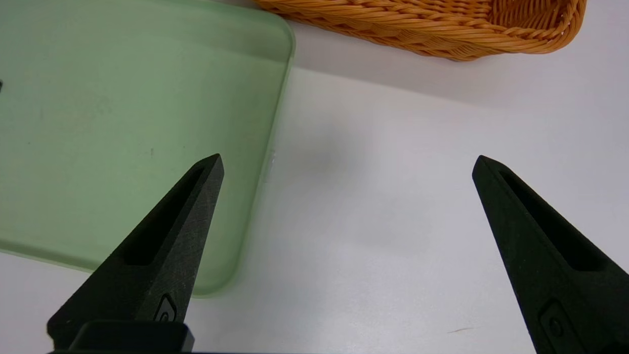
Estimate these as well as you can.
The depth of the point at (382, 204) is 11.8 inches.
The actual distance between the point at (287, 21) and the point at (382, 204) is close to 8.1 inches.
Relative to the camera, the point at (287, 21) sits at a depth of 13.0 inches.
